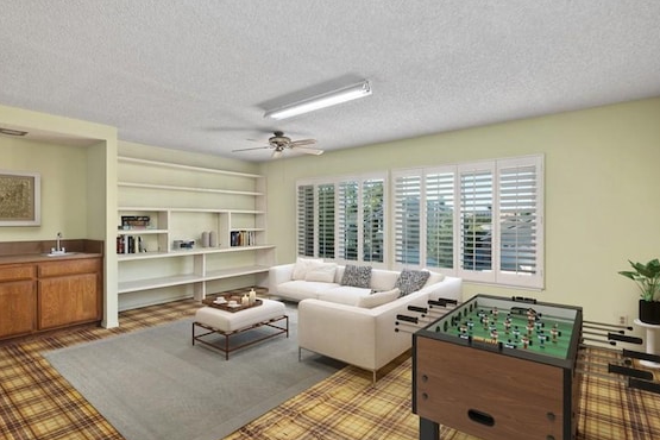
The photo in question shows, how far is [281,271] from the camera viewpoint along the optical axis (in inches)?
230

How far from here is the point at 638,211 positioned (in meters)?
3.84

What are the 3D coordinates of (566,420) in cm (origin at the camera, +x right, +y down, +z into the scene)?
(99, 84, 152)

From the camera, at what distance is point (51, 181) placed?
471 cm

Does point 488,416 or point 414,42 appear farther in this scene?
point 414,42

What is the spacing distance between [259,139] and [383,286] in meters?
2.86

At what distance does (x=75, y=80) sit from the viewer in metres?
3.06

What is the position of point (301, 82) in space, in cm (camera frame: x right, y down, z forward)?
(-27, -125, 321)

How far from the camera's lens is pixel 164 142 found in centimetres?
557

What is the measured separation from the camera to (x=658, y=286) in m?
3.55

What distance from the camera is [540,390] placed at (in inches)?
62.6

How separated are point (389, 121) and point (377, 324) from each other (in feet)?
8.64

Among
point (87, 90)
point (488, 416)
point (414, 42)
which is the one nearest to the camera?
point (488, 416)

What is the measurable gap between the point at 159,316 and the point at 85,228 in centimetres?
168

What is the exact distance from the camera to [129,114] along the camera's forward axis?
4095mm

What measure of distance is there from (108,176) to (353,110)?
329cm

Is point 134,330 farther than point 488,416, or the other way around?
point 134,330

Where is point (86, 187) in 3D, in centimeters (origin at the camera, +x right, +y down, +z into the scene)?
(-356, -48, 501)

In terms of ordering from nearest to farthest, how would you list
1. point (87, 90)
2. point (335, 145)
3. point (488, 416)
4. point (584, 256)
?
point (488, 416)
point (87, 90)
point (584, 256)
point (335, 145)

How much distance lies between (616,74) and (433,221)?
2.58 m

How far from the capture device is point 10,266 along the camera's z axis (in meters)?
3.80

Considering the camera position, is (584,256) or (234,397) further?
(584,256)

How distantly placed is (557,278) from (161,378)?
4.41m
